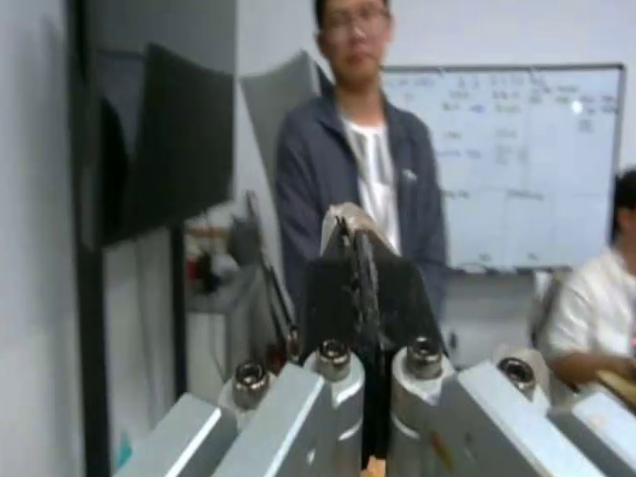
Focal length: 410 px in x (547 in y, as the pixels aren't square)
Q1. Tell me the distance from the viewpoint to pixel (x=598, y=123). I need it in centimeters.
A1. 259.2 cm

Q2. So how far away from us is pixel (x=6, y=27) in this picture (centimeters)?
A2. 67.2 cm

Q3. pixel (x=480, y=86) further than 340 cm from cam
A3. no

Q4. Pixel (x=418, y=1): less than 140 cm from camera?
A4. no

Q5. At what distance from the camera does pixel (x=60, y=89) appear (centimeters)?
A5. 79.9 cm

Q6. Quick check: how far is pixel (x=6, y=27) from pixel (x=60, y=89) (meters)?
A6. 0.134 m

